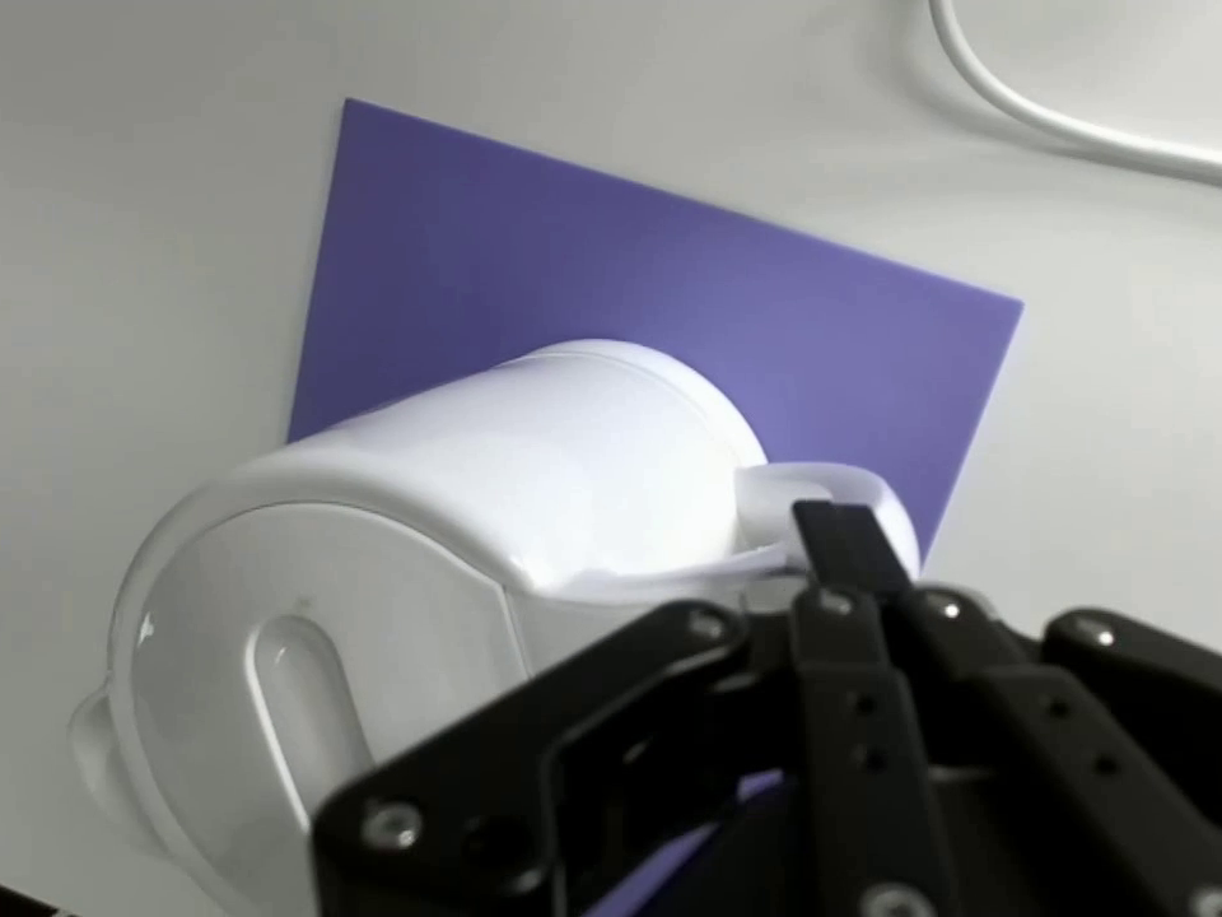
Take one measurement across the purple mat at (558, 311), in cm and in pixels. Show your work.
True size ~ 26.4 cm
Opposite edges: (316, 269), (992, 387)
Size in the image = sqrt((992 - 316)**2 + (387 - 269)**2) = 686 px
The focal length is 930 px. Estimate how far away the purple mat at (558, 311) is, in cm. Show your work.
Depth = focal length * true size / size in the image = 930 * 26.4 / 686 = 35.8 cm
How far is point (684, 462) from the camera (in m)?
0.274
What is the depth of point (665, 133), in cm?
33.0
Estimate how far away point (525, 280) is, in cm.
35.5
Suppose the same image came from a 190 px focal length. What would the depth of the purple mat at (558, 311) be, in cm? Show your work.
Depth = focal length * true size / size in the image = 190 * 26.4 / 686 = 7.3 cm
